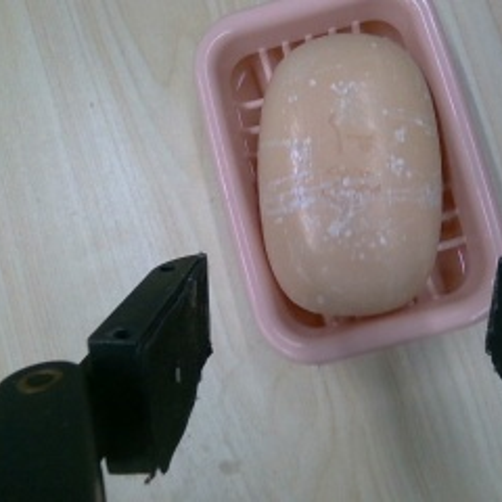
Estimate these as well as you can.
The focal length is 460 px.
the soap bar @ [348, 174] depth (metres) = 0.136
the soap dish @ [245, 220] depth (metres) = 0.150
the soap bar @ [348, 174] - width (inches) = 2.3
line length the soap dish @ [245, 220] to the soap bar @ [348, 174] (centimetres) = 3.8
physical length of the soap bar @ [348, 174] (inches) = 3.6
